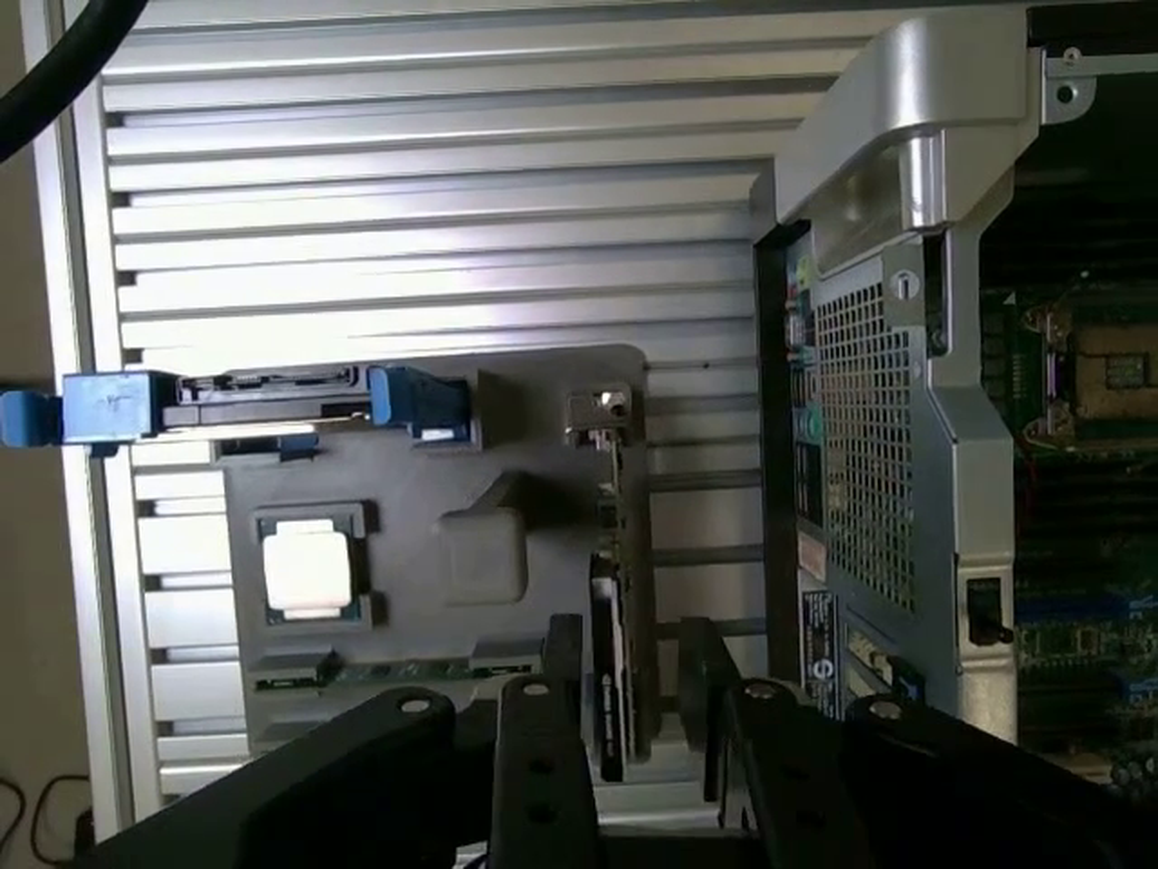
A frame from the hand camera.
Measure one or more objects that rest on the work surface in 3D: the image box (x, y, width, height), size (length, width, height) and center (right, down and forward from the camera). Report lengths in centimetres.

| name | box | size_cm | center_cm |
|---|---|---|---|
| silver computer case | [753, 9, 289, 731] | [23.9, 4.5, 17.2] | [11.6, 0.1, 28.5] |

